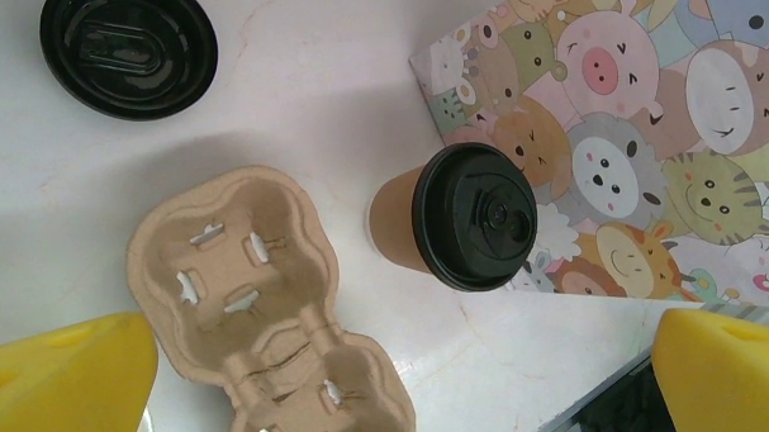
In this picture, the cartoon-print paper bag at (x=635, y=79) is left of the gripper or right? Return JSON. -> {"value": "right"}
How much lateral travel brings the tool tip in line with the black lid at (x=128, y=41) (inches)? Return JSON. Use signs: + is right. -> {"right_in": -6}
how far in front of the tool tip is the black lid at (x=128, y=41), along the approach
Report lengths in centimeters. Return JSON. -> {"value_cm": 22}
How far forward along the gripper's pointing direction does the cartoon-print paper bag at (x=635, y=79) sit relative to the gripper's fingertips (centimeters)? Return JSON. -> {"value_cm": 18}
